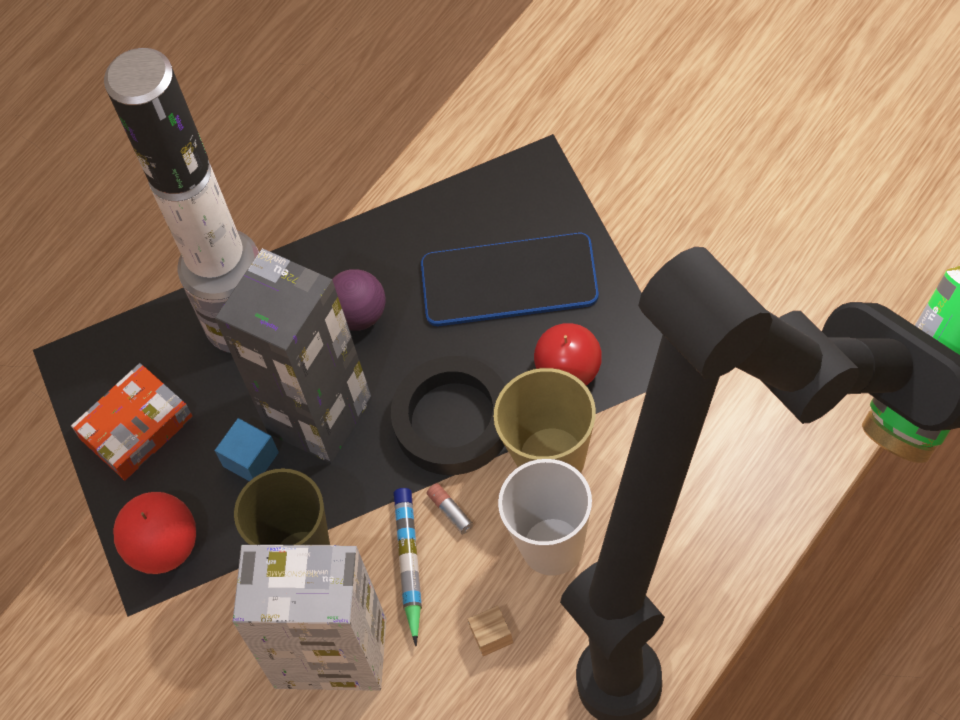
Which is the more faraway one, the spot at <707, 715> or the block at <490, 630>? The spot at <707, 715>
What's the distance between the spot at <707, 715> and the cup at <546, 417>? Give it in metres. 0.85 m
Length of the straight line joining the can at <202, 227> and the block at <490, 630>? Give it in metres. 0.42 m
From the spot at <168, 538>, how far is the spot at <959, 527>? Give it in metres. 1.24 m
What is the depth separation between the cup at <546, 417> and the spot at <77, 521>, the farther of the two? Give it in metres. 0.93 m
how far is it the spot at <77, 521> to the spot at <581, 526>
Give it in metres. 1.24 m
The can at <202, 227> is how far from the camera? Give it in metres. 1.58 m
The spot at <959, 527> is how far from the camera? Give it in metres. 2.46 m
